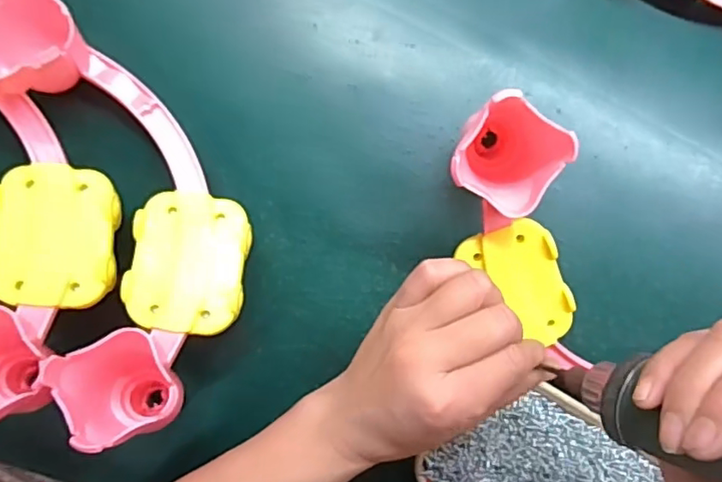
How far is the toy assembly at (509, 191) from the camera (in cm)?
35.2
